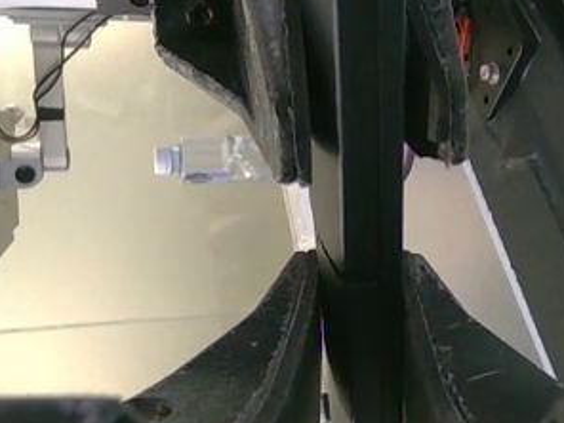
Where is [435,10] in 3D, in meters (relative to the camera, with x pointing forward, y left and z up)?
(0.097, -0.020, 0.027)

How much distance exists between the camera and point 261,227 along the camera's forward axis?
58.36 inches

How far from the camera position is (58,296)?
4.555 feet

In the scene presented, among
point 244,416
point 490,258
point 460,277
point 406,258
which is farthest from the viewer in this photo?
point 460,277

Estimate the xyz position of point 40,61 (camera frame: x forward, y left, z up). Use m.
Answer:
(0.856, 0.266, 0.167)

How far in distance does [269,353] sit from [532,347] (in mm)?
373

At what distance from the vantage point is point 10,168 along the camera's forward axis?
3.095 ft

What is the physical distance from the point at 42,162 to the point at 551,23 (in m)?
0.71

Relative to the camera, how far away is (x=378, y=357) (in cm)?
12.0

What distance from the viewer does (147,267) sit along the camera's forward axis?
4.677 ft

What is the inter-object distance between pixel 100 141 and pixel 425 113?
55.89 inches

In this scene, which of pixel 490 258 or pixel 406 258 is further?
pixel 490 258

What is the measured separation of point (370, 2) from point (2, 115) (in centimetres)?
91.3

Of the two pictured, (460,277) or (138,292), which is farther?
(138,292)

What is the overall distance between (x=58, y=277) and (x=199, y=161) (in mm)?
606

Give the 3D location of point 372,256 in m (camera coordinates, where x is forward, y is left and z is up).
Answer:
(0.108, -0.013, -0.006)

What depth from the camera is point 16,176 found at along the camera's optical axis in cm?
94.9

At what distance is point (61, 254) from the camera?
1.41m

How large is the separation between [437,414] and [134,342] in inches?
54.02

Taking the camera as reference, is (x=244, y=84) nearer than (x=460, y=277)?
Yes

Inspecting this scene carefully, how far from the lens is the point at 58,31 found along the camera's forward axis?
82.5cm

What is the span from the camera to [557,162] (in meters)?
0.39

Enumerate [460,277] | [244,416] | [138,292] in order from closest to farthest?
1. [244,416]
2. [460,277]
3. [138,292]
